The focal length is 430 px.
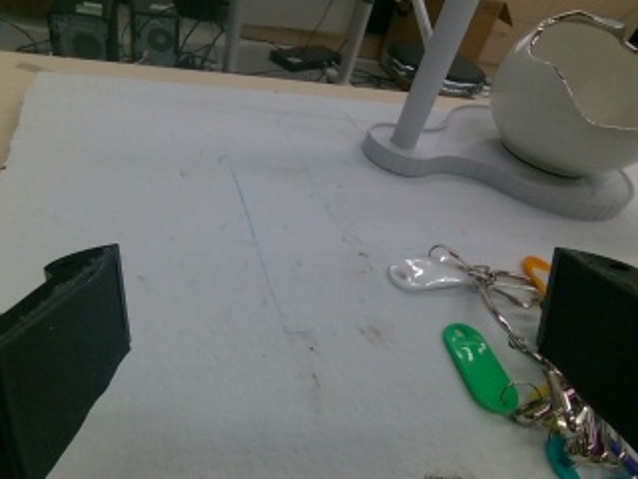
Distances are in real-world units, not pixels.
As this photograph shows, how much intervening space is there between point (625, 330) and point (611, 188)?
36.9cm

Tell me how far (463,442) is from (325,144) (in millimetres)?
233

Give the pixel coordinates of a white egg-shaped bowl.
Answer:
[581,98]

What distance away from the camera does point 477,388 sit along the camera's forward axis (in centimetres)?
19.9

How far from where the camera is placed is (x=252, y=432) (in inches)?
6.33

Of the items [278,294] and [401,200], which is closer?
[278,294]

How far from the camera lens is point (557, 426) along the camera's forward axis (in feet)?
0.62

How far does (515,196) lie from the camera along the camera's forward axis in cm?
35.4

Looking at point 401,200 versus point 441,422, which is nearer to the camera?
point 441,422

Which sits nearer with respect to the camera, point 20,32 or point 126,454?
point 126,454

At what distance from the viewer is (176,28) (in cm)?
148.1

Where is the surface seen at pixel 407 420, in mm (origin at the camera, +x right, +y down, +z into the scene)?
(36, 75, 182)

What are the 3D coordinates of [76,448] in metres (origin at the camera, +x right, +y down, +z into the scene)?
(-0.082, 0.071, 0.141)

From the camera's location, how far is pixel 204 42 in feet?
6.35

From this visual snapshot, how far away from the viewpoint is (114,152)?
0.27m

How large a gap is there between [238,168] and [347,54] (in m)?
1.98

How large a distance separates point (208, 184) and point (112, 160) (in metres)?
0.06

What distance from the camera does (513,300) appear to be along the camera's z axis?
10.03 inches
